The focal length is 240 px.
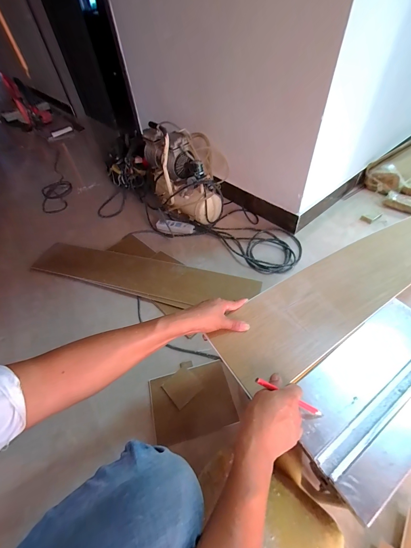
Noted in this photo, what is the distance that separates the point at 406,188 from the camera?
3.779 ft

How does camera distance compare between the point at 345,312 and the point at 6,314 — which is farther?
the point at 6,314

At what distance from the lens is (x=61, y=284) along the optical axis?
1040mm

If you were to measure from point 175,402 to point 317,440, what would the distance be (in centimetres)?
43.0

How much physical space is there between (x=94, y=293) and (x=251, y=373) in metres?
0.781

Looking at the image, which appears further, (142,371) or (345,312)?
(142,371)

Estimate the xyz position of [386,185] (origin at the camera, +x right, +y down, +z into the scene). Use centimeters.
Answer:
(90.6, -44.5, 121.1)

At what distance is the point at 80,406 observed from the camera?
0.726 meters

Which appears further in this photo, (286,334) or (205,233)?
(205,233)

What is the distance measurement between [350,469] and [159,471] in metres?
0.303

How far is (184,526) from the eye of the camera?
0.848ft

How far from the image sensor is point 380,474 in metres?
0.373

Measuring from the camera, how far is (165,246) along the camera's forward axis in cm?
115.7

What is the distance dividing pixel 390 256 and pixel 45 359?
2.783 feet

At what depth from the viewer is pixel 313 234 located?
3.708 ft

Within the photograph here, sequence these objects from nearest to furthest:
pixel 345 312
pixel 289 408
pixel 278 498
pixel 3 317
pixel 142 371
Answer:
pixel 289 408
pixel 278 498
pixel 345 312
pixel 142 371
pixel 3 317

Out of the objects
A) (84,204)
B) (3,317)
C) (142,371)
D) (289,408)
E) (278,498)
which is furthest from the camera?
(84,204)

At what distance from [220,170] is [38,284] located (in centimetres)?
100.3

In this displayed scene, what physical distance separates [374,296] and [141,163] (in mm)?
1340

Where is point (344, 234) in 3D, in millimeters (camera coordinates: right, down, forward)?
(637, -182, 1110)

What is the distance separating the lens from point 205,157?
3.958 ft

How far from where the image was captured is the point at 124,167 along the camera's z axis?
1.356 m

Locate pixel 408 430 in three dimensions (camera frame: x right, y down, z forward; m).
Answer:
(0.339, 0.262, 0.405)
